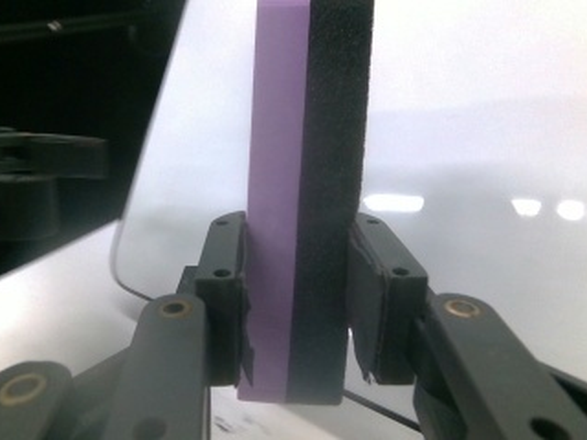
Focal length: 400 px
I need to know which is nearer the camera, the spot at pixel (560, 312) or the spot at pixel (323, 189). The spot at pixel (323, 189).
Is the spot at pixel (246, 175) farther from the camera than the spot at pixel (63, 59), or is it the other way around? The spot at pixel (63, 59).
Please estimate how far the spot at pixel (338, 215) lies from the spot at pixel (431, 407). Roughly 0.048m.
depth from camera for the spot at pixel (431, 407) Roughly 0.071m.
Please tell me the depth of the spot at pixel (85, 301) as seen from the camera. Roughly 0.349m.
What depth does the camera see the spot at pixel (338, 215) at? Roughly 0.102m.
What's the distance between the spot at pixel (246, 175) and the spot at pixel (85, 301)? Roughly 0.215m.
